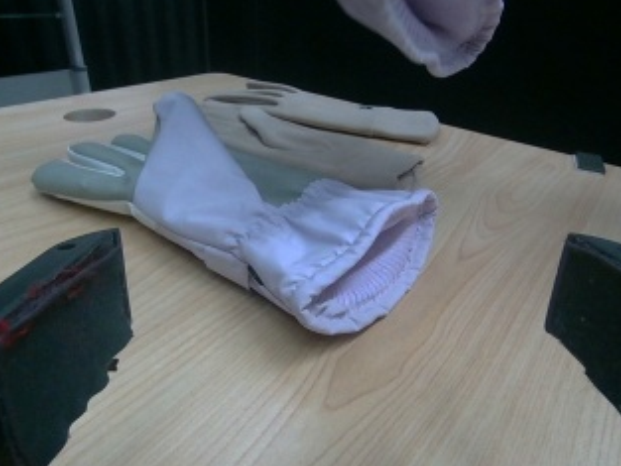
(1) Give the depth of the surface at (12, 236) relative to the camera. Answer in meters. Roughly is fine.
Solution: It's 0.24 m away.
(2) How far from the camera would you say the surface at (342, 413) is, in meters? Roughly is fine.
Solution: 0.15 m or so.
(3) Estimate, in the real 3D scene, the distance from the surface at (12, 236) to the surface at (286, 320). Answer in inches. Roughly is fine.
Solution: About 7 in.
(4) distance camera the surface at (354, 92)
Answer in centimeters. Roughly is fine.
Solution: I'd say 64 cm.
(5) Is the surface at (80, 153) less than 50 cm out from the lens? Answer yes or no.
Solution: Yes
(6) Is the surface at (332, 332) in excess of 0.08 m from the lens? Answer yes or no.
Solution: Yes
